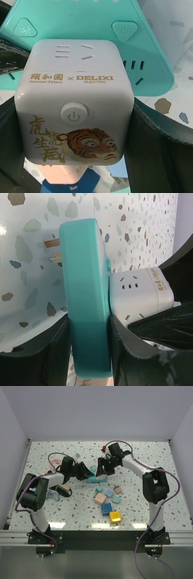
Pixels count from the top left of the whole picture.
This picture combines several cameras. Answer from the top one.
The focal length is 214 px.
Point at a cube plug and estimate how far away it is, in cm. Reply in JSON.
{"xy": [78, 74], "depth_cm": 10.5}
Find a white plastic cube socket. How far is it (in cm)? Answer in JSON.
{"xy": [75, 96], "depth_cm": 9.8}
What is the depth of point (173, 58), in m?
0.178
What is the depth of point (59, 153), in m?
0.115
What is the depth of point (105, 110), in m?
0.101
